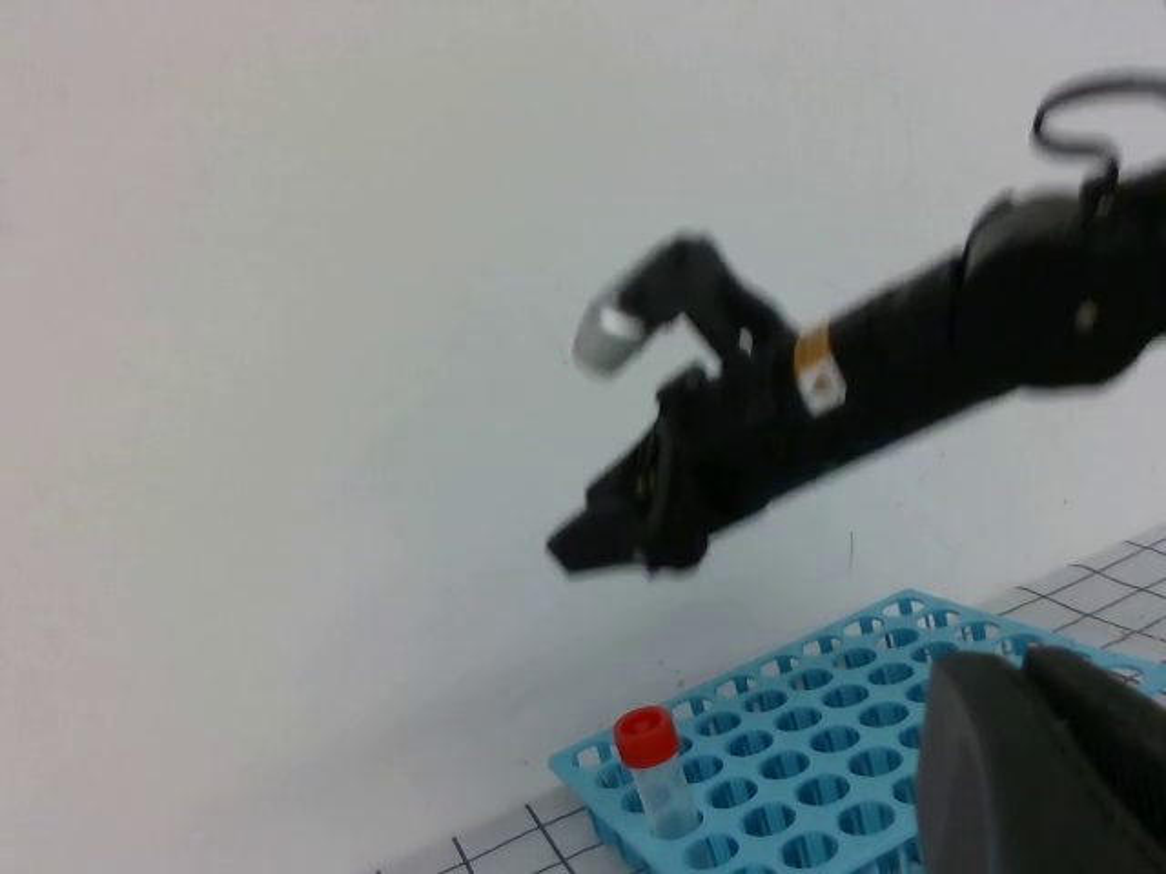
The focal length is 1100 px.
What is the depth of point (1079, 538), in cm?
86.1
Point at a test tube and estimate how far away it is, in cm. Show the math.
Pixel: (645, 732)
Opposite edges: (634, 710), (684, 833)
Apparent span = √((684 - 634)² + (833 - 710)²) = 133 px
Physical span ≈ 6.3 cm
Depth = focal length × physical span / apparent span = 1100 × 6.3 / 133 = 52.1 cm
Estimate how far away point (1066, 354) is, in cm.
38.0
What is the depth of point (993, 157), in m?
0.762
